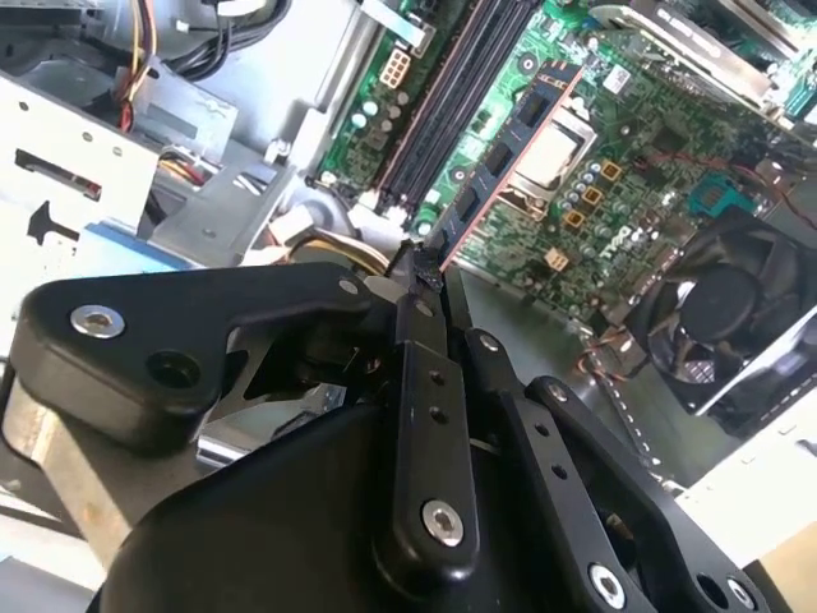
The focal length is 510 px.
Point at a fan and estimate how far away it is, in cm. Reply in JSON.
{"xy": [742, 284], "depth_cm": 25.9}
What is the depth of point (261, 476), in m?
0.065
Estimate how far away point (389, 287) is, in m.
0.131
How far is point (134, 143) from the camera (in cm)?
17.3
